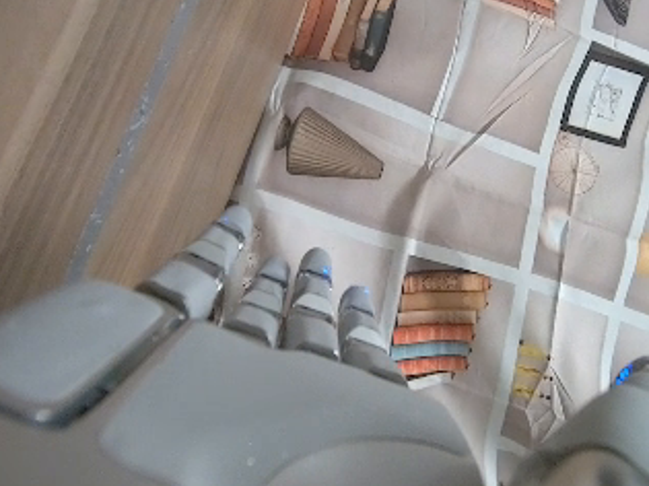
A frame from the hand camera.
Quick one: depth of the backdrop seen at (621,87) (mm)? Write NOT_FOUND for anything that's not in the picture.

Around 578 millimeters.

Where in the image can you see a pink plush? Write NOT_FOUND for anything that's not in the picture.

NOT_FOUND

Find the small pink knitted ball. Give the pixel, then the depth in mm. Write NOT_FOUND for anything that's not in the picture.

NOT_FOUND

is the camera less than 300 millimeters away from pixel (330,48)

No.

What is the true 3D distance from pixel (555,167) to pixel (433,244) (mm)?

Around 188 millimeters.

